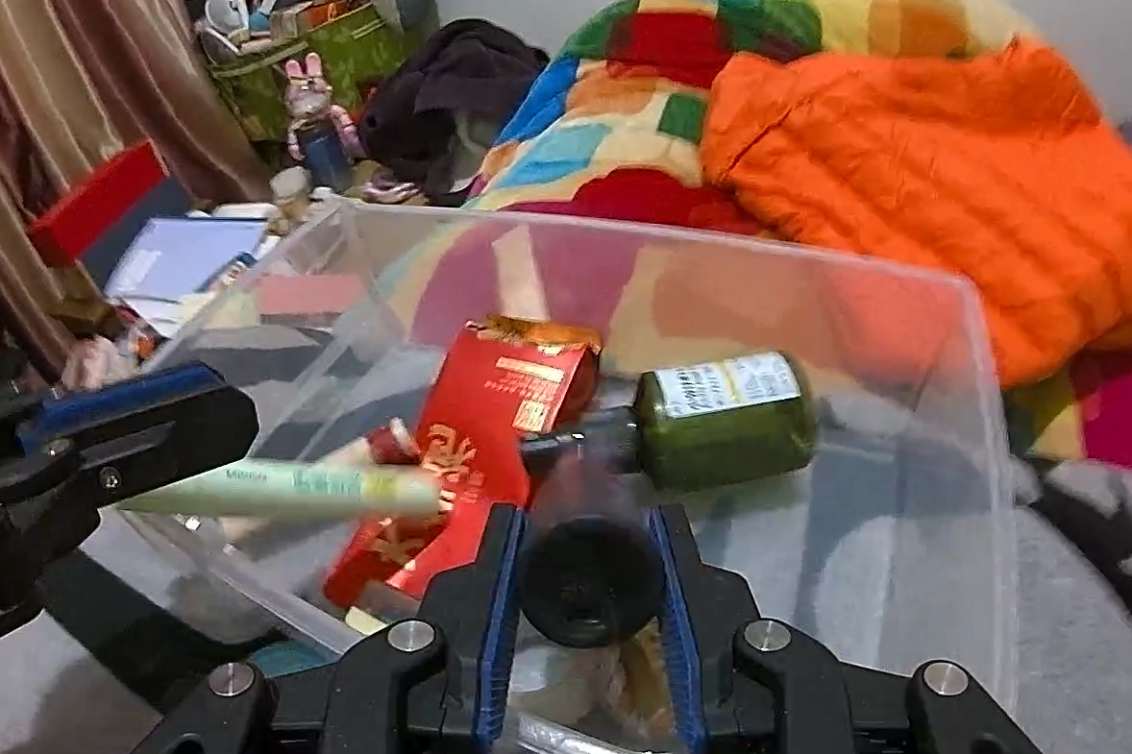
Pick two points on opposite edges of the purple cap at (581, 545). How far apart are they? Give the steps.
Real size ≈ 2.4 cm
Endpoints: (516, 566), (646, 525)
Size in pixels = √((646 − 516)² + (566 − 525)²) = 136 px
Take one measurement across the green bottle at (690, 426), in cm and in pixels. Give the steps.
Real size ≈ 9.5 cm
Endpoints: (522, 454), (814, 407)
Size in pixels = √((814 − 522)² + (454 − 407)²) = 296 px
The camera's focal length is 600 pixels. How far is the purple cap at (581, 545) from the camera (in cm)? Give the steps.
Depth = focal length × real size / size in pixels = 600 × 2.4 / 136 = 10.6 cm
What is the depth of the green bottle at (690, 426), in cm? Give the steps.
Depth = focal length × real size / size in pixels = 600 × 9.5 / 296 = 19.3 cm
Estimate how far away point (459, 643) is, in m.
0.079
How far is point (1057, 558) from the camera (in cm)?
14.1
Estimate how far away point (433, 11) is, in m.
1.571
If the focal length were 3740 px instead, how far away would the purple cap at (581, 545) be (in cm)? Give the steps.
Depth = focal length × real size / size in pixels = 3740 × 2.4 / 136 = 66.0 cm
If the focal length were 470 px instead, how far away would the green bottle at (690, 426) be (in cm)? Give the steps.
Depth = focal length × real size / size in pixels = 470 × 9.5 / 296 = 15.1 cm
